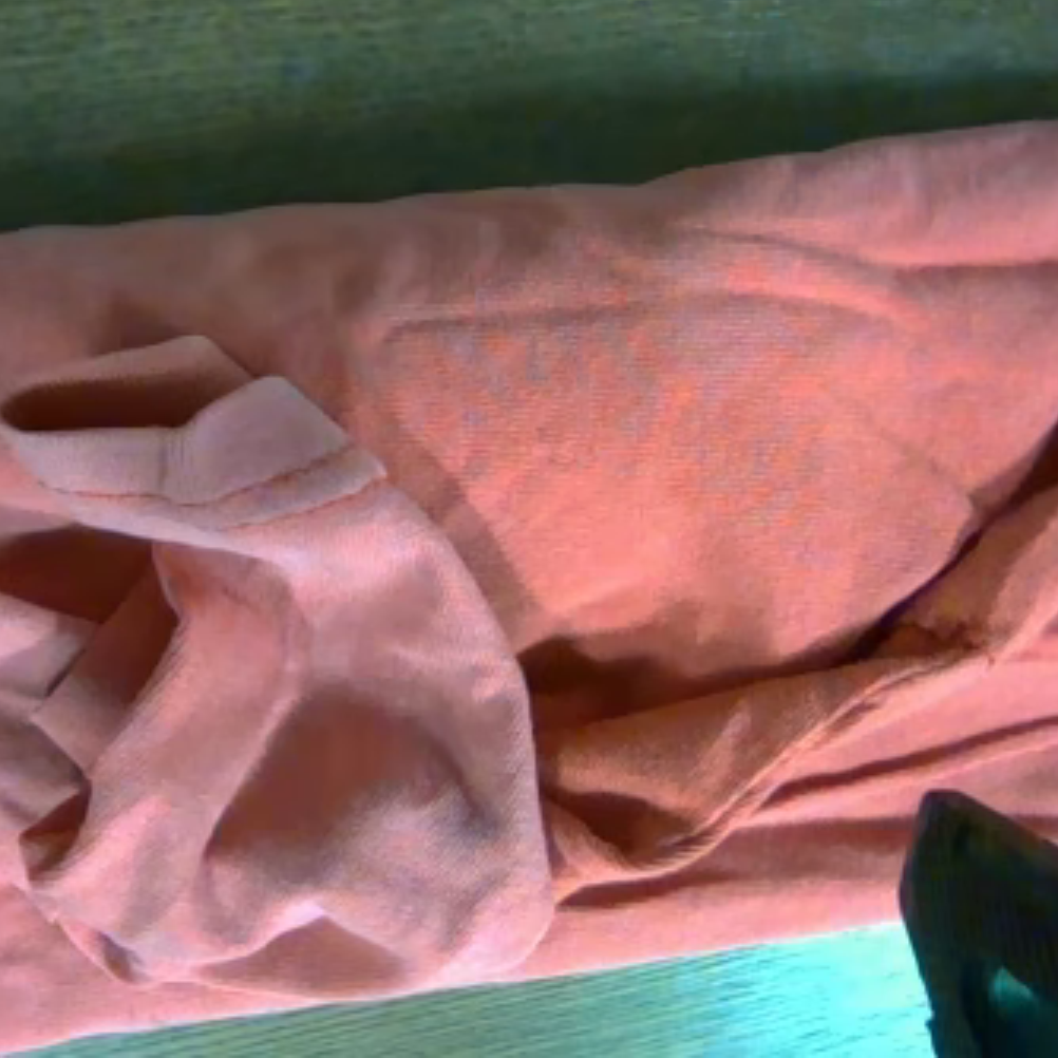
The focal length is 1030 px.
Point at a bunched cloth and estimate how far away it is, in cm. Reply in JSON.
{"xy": [359, 552], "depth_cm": 13.7}
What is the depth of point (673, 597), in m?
0.153
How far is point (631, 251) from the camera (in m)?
0.141
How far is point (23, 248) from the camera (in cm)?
14.2
